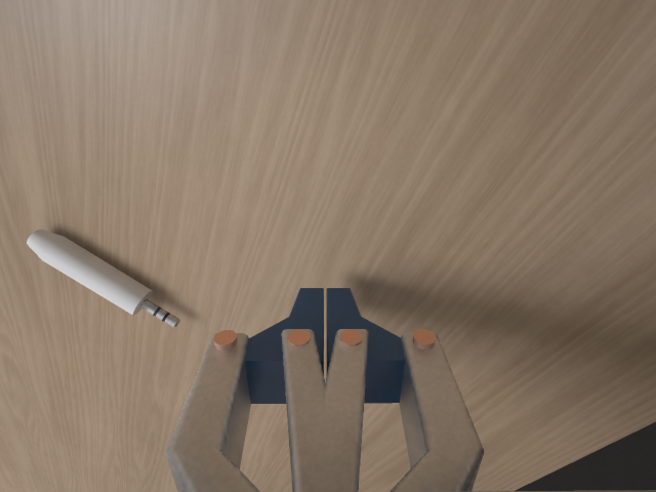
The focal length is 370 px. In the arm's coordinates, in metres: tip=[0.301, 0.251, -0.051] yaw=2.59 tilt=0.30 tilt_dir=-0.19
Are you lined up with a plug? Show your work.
Plug: at (96, 275)
Spot straight below the gripper: (334, 284)
Offset right in the picture ≈ -0.080 m
Offset up in the picture ≈ -0.007 m, after correcting for the viewing angle (in raw pixels, the point is above the landing spot)
Picture right, in the arm's axes = (cos(yaw), sin(yaw)) = (cos(2.59), sin(2.59)) = (-0.852, 0.524)
Picture up, in the arm's axes = (-sin(yaw), cos(yaw)) = (-0.524, -0.852)
Move = offset right × picture right + offset up × picture up = -0.080 × (-0.852, 0.524) + (-0.007) × (-0.524, -0.852) = (0.072, -0.036) m
Goal = tip + move = (0.301, 0.251) + (0.072, -0.036) = (0.373, 0.215) m
Length of the move = √(0.072² + (-0.036)²) = 0.080 m
Lined up (within 0.02 m)? 0.080 ≥ 0.02, so no
